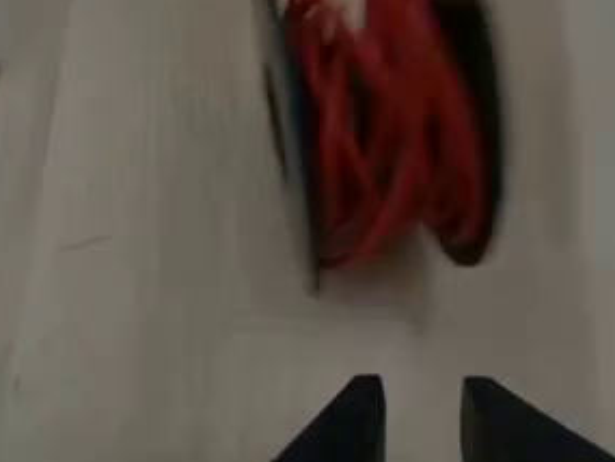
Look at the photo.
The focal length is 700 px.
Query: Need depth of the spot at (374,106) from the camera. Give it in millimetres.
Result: Approximately 136 millimetres.
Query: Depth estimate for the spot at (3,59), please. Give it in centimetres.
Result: Approximately 18.1 centimetres.
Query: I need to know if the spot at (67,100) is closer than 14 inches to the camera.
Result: Yes.
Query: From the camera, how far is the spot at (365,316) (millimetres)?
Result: Approximately 160 millimetres.
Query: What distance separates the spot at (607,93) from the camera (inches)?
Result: Approximately 7.1 inches.
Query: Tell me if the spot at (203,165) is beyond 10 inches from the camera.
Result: No.
